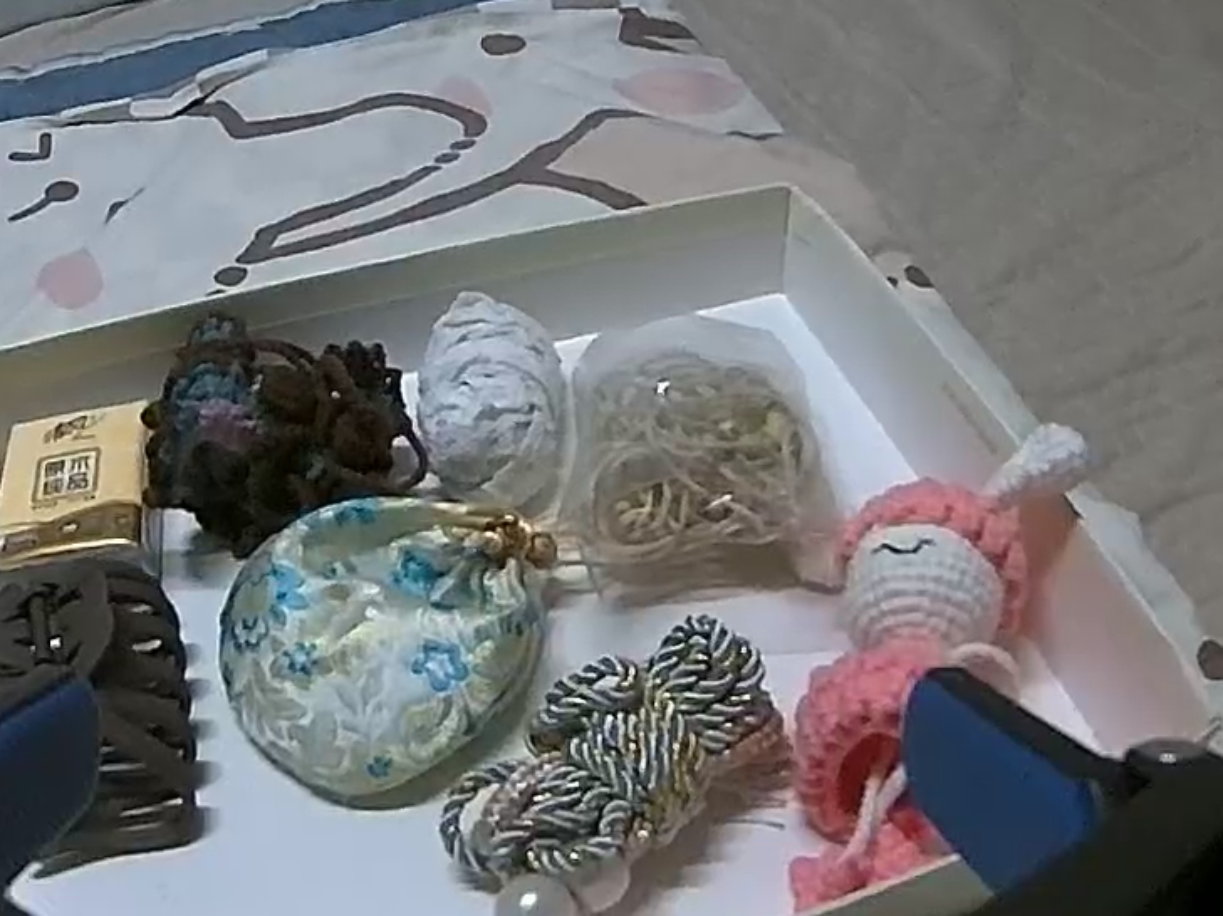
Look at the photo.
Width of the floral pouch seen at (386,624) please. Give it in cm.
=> Maybe 8.9 cm.
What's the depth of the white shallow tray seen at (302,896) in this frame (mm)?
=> About 301 mm from the camera.
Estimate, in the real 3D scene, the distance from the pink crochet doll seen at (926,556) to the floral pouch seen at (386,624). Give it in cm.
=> 14.5 cm or so.
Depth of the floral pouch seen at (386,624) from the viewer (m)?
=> Maybe 0.333 m.
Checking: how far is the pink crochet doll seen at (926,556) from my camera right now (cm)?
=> The depth is 31.1 cm.
